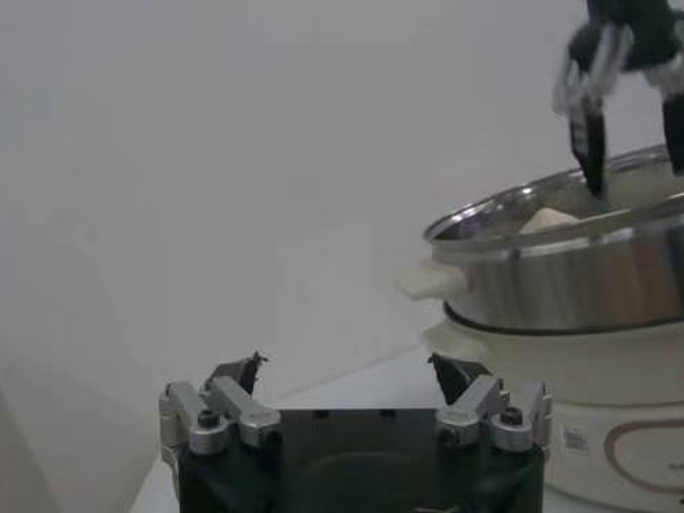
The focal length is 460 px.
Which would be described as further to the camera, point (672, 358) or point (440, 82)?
point (440, 82)

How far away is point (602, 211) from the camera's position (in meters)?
0.491

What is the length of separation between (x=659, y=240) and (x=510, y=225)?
0.246 m

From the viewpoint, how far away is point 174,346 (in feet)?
2.202

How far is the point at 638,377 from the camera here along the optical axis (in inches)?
10.49

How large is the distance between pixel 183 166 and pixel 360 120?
0.267m

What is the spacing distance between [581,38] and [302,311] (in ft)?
1.683

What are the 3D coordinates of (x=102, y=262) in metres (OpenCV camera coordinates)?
(-0.339, 0.009, 0.631)

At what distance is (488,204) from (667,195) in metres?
0.168

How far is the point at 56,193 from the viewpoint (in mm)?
605

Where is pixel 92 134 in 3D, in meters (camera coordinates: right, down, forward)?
(-0.339, -0.165, 0.605)

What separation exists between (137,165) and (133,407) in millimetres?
357

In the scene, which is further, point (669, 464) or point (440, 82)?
point (440, 82)

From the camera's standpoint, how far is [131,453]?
678 millimetres

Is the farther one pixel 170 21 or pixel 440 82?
pixel 440 82

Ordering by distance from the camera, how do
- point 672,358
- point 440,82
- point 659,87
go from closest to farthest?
point 672,358 < point 659,87 < point 440,82

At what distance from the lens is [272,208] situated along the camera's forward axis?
67.5cm

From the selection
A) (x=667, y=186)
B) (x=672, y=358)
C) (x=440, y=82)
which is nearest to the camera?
(x=672, y=358)

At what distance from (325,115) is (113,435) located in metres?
0.573

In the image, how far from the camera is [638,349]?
10.31 inches

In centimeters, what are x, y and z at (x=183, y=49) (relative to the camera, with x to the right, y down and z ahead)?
(-21.9, -28.3, 61.8)

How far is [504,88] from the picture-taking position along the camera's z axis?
2.407ft

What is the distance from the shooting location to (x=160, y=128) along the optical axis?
2.049ft
